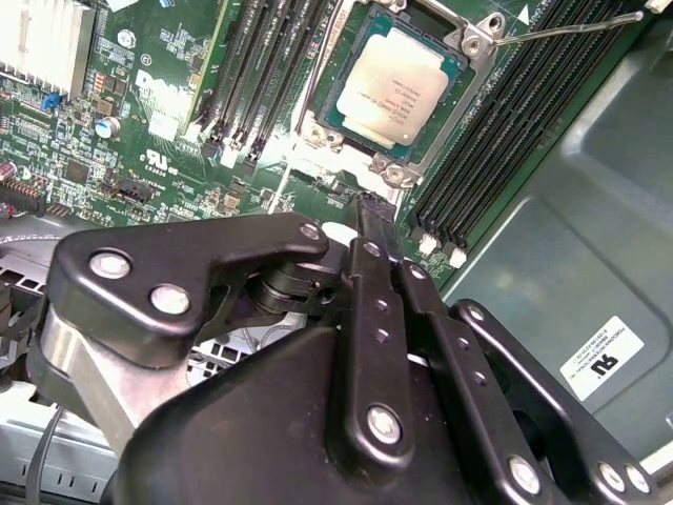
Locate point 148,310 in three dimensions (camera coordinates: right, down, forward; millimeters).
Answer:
(-30, 10, 67)

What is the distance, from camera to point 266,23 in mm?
186

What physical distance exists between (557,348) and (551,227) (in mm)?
61

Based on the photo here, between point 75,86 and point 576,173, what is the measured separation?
0.244 meters

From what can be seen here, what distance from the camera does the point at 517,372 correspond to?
108 mm

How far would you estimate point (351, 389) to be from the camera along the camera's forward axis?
0.068 metres

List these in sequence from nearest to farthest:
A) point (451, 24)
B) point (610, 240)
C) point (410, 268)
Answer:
point (410, 268) → point (610, 240) → point (451, 24)

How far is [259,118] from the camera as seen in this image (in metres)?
0.208

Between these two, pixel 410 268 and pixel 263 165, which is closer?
pixel 410 268

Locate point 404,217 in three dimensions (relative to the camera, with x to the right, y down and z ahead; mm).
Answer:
(40, -18, 240)

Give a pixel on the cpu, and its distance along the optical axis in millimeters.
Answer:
(394, 85), 194 millimeters

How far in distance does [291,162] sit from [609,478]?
0.185 metres

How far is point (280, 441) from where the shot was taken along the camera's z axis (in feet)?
0.200

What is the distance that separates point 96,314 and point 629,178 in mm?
197

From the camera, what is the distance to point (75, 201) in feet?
0.769

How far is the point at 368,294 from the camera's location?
0.099 meters

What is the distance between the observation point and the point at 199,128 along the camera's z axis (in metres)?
0.196

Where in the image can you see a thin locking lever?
[574, 29]

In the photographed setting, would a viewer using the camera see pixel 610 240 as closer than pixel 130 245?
No
